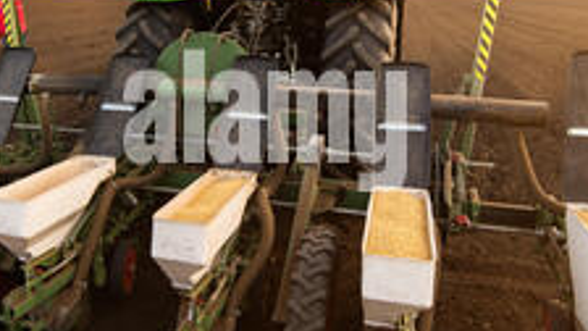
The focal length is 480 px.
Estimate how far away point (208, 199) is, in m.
2.386
